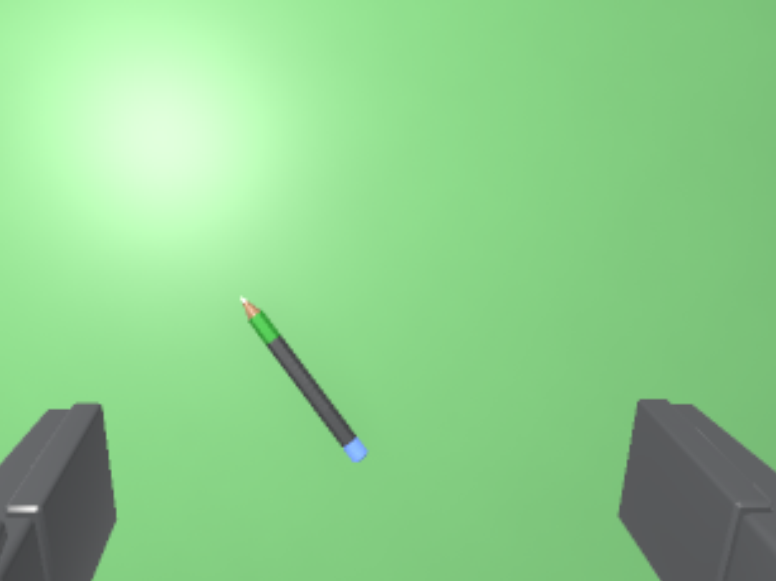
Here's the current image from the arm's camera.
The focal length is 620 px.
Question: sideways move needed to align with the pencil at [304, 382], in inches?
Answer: That's 0.5 in to the left.

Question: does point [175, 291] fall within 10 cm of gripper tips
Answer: no

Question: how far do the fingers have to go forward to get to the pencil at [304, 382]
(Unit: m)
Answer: Close to 0.159 m.

